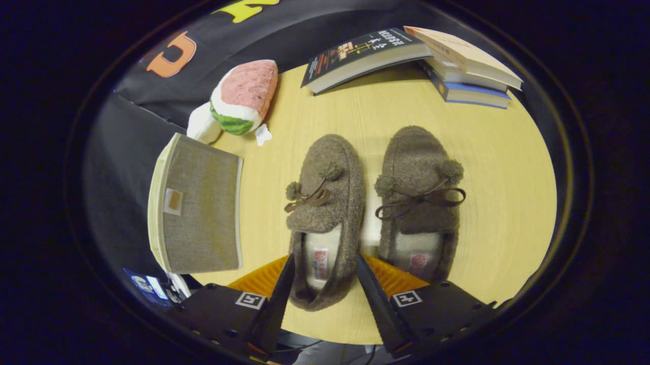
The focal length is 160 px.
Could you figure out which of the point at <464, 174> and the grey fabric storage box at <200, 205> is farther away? The grey fabric storage box at <200, 205>.
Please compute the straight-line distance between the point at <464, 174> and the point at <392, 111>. Roughly 0.162 meters.
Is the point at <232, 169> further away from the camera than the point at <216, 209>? Yep.
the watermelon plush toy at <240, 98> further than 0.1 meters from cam Yep.
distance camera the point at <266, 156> Roughly 0.307 meters.
